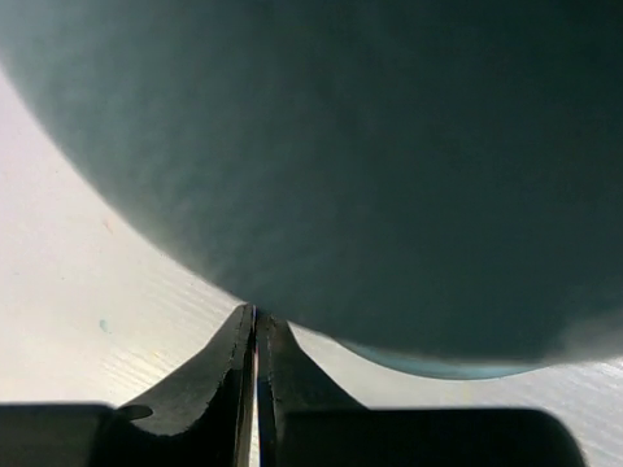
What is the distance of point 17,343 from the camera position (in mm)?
281

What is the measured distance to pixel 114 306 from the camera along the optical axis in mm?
271

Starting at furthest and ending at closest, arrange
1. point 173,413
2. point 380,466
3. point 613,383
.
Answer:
point 613,383
point 173,413
point 380,466

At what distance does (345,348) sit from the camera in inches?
9.43

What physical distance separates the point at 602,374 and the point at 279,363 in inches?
6.90

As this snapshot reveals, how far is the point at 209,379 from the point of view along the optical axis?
0.292 ft

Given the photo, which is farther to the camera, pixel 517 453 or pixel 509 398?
pixel 509 398

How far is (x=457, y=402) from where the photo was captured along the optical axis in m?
0.225

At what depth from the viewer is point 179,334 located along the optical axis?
0.260 metres

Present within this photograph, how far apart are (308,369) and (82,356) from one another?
0.718ft

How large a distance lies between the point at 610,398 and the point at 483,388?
48 mm

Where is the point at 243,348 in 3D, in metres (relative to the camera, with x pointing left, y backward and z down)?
(0.015, -0.109, 0.025)

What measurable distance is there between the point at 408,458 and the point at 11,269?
318 mm

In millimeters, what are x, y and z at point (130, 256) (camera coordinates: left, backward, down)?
(99, -274, 12)

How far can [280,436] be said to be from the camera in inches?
1.31

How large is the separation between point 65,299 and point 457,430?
0.943ft

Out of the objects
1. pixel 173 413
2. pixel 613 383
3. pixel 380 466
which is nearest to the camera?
pixel 380 466

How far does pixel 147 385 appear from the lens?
258mm

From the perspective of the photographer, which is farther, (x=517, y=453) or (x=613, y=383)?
(x=613, y=383)

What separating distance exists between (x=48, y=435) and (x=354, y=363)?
0.215m

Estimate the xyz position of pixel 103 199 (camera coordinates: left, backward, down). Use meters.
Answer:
(0.117, -0.282, -0.019)

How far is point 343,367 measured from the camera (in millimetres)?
239
